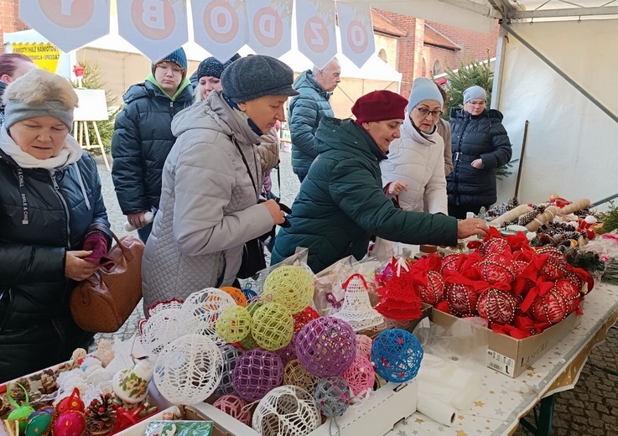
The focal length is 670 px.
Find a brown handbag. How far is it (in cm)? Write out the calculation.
Location: (111, 289)
Edge pixels: (86, 330), (139, 240)
Span in pixels = √((139 − 86)² + (330 − 240)²) = 104 px
Actual span ≈ 29.7 cm
Depth = focal length × actual span / span in pixels = 670 × 29.7 / 104 = 191.3 cm
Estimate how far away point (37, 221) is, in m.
1.798
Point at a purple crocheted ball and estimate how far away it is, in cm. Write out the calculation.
Location: (326, 346)
Edge pixels: (298, 360), (354, 332)
Span in pixels = √((354 − 298)² + (360 − 332)²) = 63 px
Actual span ≈ 11.9 cm
Depth = focal length × actual span / span in pixels = 670 × 11.9 / 63 = 126.6 cm
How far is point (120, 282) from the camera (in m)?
1.919
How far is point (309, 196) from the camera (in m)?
2.147
